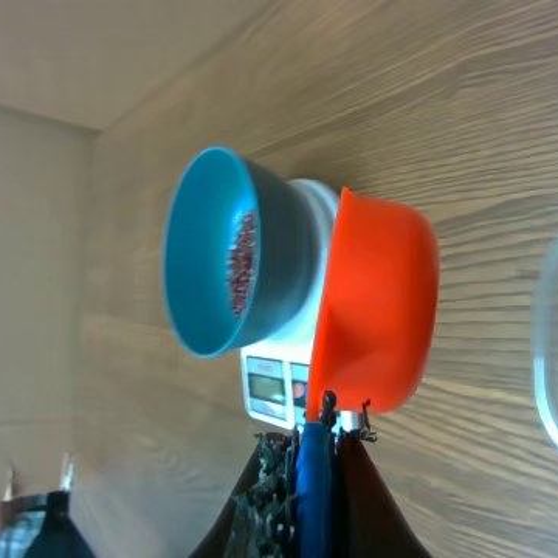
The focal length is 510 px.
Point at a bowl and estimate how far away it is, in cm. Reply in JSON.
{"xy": [227, 188], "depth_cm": 45.4}
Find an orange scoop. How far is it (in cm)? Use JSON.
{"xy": [382, 276], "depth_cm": 12.1}
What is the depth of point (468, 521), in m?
0.32
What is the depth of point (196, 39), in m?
0.66
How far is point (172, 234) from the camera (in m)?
0.47
